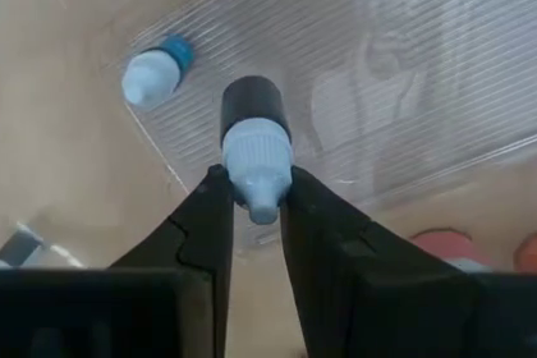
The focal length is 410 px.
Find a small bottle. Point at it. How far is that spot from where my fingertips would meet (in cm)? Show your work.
Where the fingertips would meet: at (251, 195), depth: about 10.9 cm
Small bottle: at (157, 68), depth: about 15.1 cm
Ahead = object depth - fingertip depth = 15.1 - 10.9 = 4.2 cm
Right of the fingertips: about -3.0 cm
Down from the fingertips: about -3.9 cm
Total distance = sqrt(ahead^2 + right^2 + down^2) = sqrt(4.2^2 + (-3.0)^2 + (-3.9)^2) = 6.5 cm
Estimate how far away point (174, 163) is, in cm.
19.9
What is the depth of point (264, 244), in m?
0.210
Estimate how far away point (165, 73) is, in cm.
15.2
